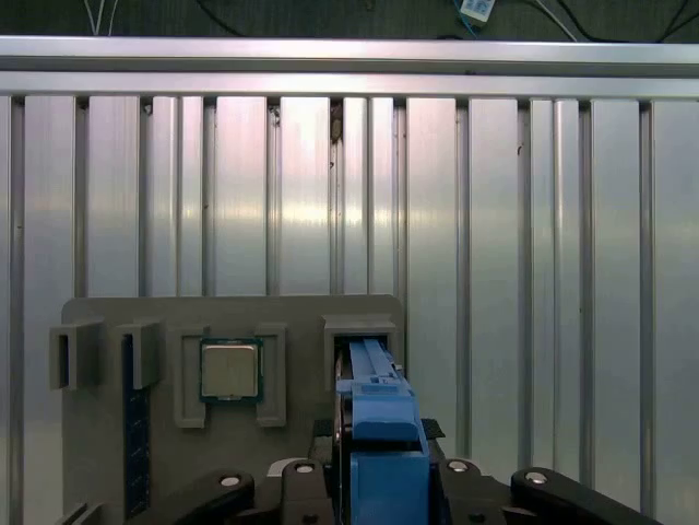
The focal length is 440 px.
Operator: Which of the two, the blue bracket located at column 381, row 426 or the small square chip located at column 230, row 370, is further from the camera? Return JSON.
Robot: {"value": "small square chip"}
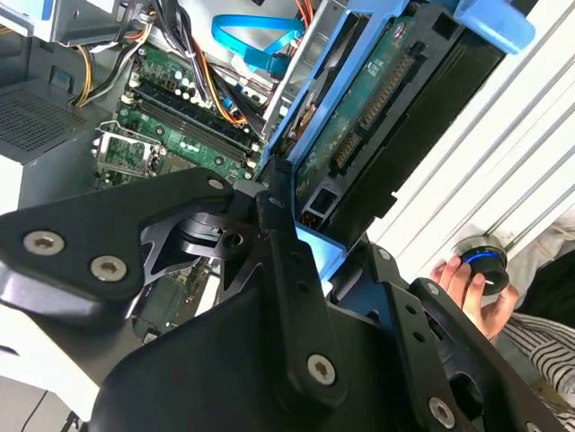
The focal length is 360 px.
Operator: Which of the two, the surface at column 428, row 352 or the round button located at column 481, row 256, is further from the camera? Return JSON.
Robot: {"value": "round button located at column 481, row 256"}
